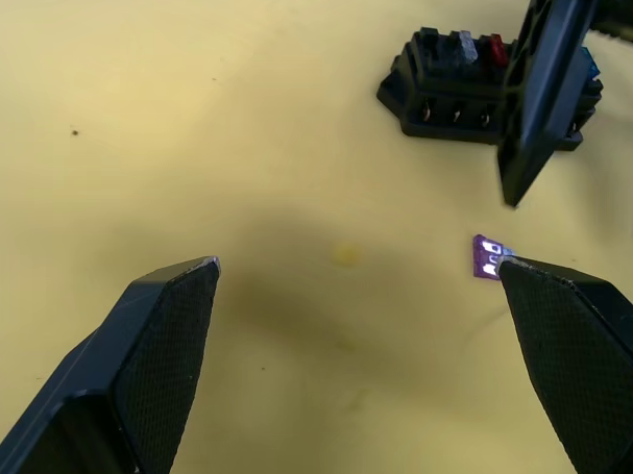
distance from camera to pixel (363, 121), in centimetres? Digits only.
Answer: 19.8
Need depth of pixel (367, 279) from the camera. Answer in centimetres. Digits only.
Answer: 15.1
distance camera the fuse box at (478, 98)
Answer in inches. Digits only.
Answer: 7.2
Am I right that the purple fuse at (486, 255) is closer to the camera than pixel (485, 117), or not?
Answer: yes
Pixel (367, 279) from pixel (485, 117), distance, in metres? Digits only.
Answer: 0.102
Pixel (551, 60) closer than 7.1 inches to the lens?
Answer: yes
